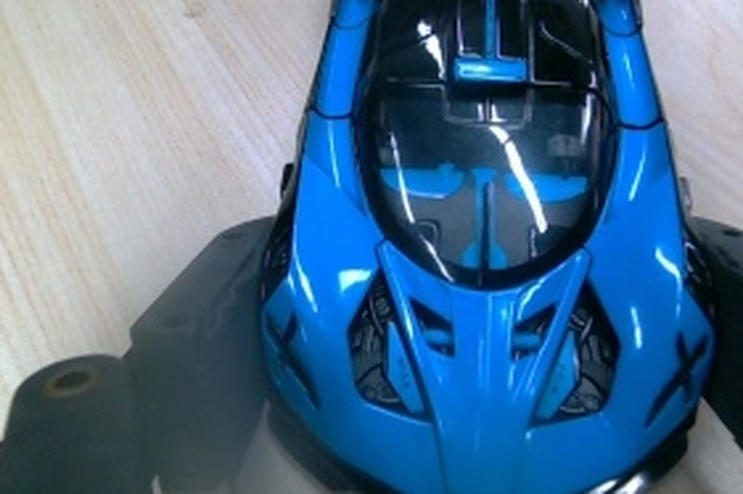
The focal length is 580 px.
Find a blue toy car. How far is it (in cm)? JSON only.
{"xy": [487, 326], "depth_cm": 8.3}
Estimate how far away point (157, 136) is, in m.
0.13
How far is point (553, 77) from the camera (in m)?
0.09
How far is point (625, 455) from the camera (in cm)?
7.8
